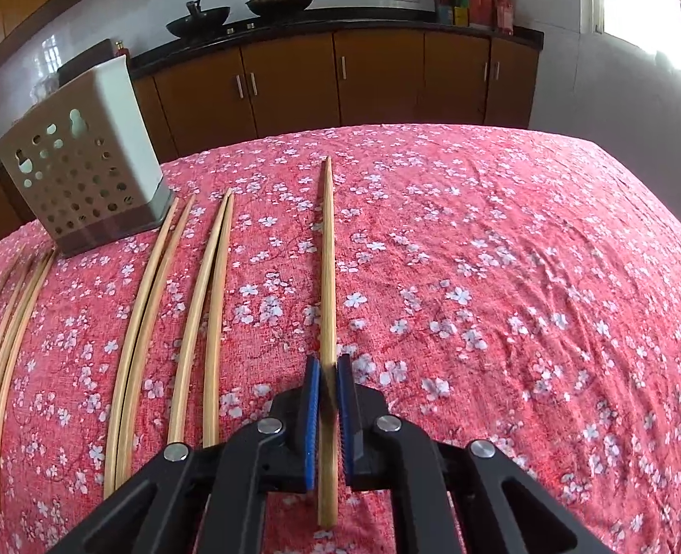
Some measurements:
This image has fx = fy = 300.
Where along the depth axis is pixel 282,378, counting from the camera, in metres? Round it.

The depth is 0.13 metres.

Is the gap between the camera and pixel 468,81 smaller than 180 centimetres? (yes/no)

Yes.

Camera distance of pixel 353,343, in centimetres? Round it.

14 centimetres.

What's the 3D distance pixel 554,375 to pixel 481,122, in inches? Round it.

Around 67 inches.

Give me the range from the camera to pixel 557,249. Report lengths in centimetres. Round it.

Close to 17 centimetres.

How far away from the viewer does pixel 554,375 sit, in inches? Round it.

Roughly 5 inches.

